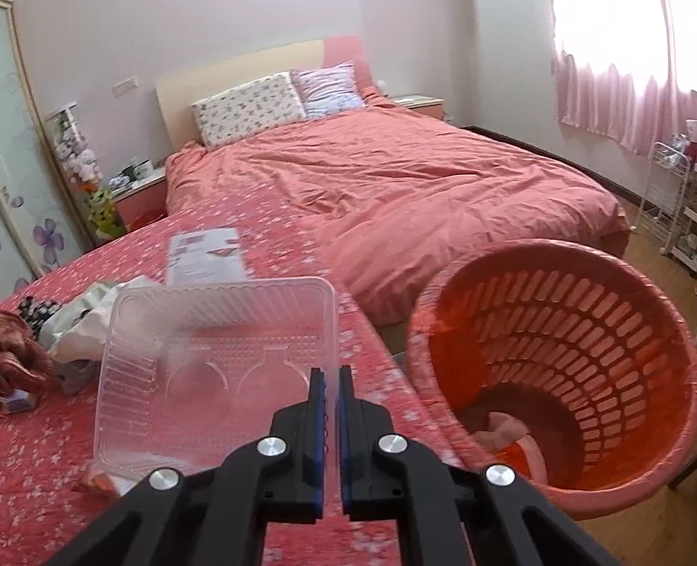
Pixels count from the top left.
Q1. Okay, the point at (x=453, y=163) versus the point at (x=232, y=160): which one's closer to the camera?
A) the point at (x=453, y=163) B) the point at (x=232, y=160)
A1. A) the point at (x=453, y=163)

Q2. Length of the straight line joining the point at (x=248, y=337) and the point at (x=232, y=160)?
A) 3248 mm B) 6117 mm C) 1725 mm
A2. C) 1725 mm

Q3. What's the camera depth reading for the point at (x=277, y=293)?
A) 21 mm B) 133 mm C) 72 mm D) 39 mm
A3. B) 133 mm

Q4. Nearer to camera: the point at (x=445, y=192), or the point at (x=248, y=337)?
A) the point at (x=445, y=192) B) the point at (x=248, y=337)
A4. B) the point at (x=248, y=337)

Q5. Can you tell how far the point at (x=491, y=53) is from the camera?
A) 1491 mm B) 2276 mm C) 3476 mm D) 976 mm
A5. B) 2276 mm

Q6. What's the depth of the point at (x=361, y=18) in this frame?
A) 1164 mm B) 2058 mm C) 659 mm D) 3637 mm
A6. B) 2058 mm

